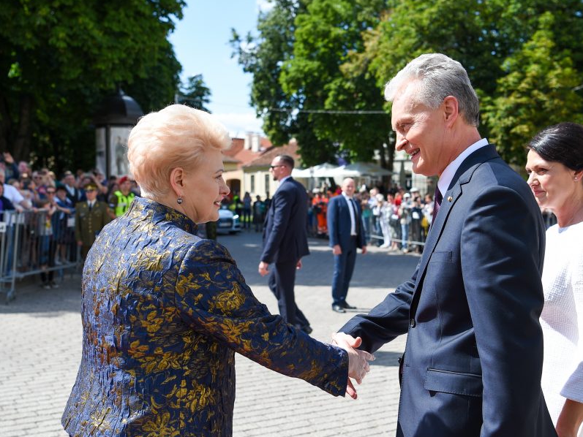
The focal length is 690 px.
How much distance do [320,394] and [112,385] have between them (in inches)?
165

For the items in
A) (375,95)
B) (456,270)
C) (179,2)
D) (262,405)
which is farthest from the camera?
(375,95)

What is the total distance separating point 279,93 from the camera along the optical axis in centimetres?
4328

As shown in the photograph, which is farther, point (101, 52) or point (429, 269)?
point (101, 52)

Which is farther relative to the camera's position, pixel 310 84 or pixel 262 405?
pixel 310 84

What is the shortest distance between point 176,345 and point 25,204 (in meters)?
10.9

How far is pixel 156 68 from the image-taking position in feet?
91.6

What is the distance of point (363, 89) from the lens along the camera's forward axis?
118ft

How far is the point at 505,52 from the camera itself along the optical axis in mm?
27034

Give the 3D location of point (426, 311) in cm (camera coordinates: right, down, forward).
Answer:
(44, 30, 222)

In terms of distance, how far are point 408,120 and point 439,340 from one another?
774 millimetres

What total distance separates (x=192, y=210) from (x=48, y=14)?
16310 mm

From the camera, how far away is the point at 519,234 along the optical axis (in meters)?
2.00

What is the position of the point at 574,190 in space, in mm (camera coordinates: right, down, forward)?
(1162, -115, 2794)

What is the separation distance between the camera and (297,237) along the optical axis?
8229 millimetres

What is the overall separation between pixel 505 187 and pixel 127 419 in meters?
1.36

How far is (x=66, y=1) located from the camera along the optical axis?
17.0 metres

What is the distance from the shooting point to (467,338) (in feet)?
6.90

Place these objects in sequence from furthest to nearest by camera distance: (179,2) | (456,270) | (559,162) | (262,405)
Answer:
(179,2) → (262,405) → (559,162) → (456,270)

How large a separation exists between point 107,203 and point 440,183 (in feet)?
41.1

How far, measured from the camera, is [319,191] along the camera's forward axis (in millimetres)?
31126

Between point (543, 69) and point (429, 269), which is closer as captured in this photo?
point (429, 269)

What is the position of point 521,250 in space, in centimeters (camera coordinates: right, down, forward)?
(66, 9, 197)
